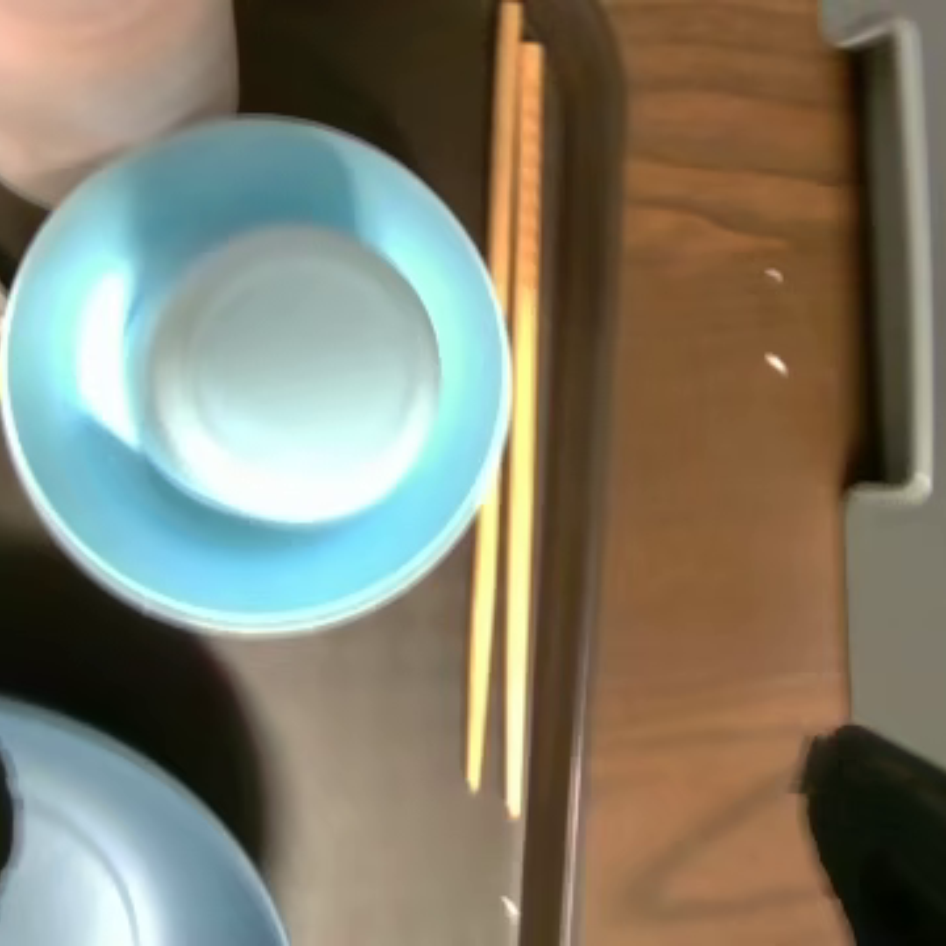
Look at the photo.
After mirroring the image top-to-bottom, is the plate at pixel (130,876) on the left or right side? Left.
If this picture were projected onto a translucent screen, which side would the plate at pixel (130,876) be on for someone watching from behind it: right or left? Right.
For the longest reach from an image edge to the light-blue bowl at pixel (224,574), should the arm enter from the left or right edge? Right.
